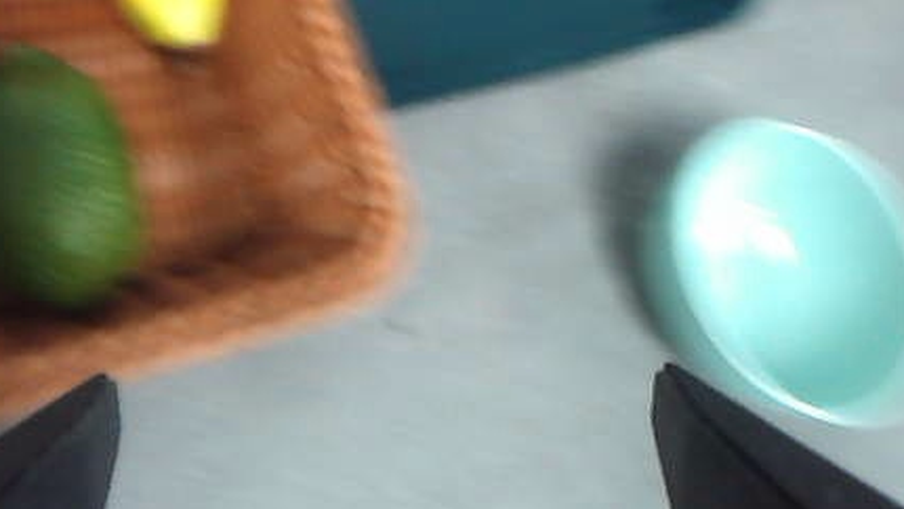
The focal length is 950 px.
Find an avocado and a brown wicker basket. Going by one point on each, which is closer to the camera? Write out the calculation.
Avocado: at (49, 177), depth ≈ 28.8 cm
Brown wicker basket: at (314, 190), depth ≈ 34.4 cm
Depths: 28.8 < 34.4
Answer: avocado
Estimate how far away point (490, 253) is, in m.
0.397
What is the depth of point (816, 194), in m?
0.434
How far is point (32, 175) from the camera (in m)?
0.287
